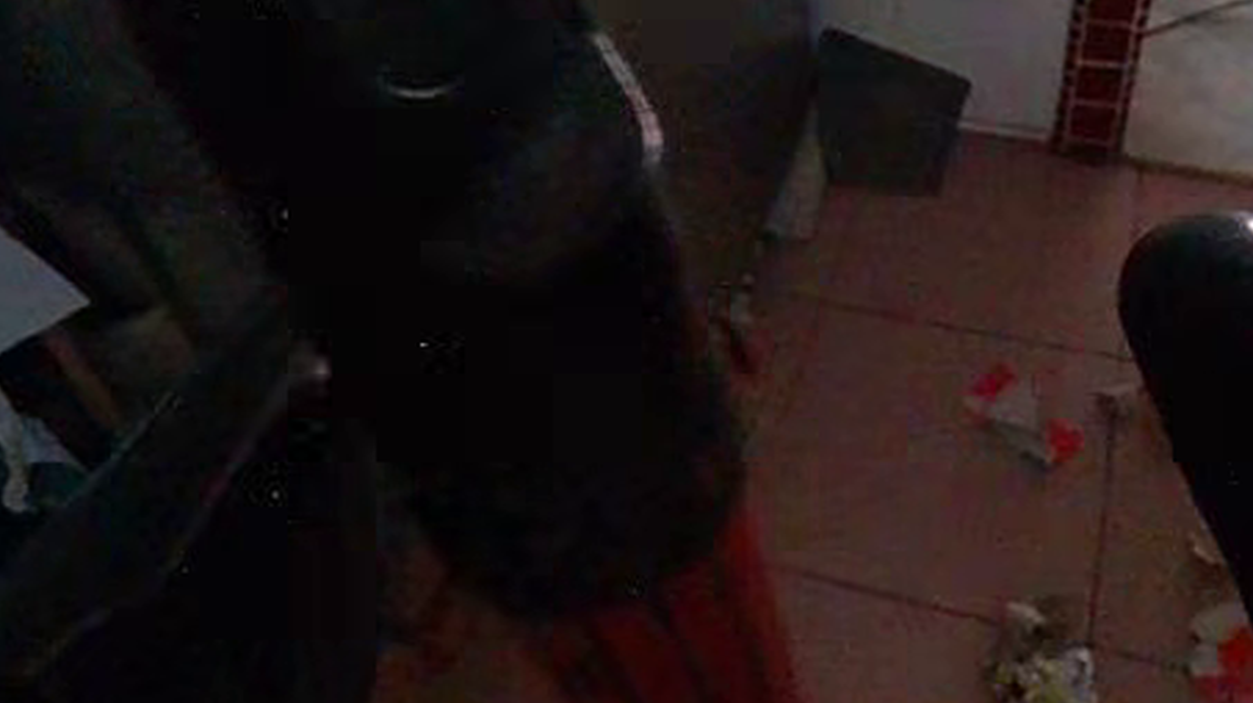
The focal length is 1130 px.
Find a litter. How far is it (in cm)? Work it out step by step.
Location: (1041, 676)
Opposite edges: (991, 686), (1096, 686)
Size in the image = 1096 - 991 = 105 px
Actual size ≈ 7.4 cm
Distance from the camera = focal length · actual size / size in the image = 1130 · 7.4 / 105 = 79.6 cm
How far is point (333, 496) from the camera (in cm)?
7.5
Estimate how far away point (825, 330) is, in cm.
106.1
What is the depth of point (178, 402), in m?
0.074
